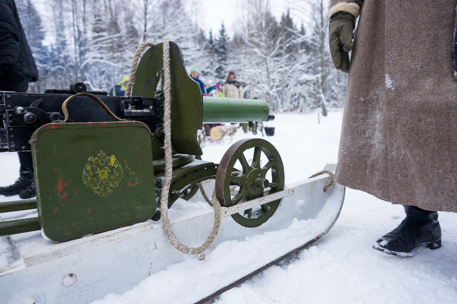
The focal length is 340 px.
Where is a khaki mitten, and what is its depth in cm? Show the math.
Pixel: (341, 38)
Endpoints: (340, 69), (342, 11)
Apparent size = √((342 - 340)² + (69 - 11)²) = 58 px
Real size ≈ 24.0 cm
Depth = focal length · real size / apparent size = 340 · 24.0 / 58 = 140.7 cm
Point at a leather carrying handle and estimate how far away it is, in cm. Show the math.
Pixel: (94, 100)
Endpoints: (63, 102), (126, 119)
Apparent size = √((126 - 63)² + (119 - 102)²) = 65 px
Real size ≈ 19.5 cm
Depth = focal length · real size / apparent size = 340 · 19.5 / 65 = 102.0 cm
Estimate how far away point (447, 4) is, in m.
1.101
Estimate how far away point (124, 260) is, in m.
1.019
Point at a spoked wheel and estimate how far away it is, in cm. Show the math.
Pixel: (250, 178)
Endpoints: (246, 226), (253, 138)
Apparent size = √((253 - 246)² + (226 - 138)²) = 88 px
Real size ≈ 37.0 cm
Depth = focal length · real size / apparent size = 340 · 37.0 / 88 = 143.0 cm
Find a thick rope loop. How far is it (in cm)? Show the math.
Pixel: (169, 167)
Endpoints: (164, 38), (191, 253)
Apparent size = √((191 - 164)² + (253 - 38)²) = 217 px
Real size ≈ 75.6 cm
Depth = focal length · real size / apparent size = 340 · 75.6 / 217 = 118.5 cm
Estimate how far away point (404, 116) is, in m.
1.171
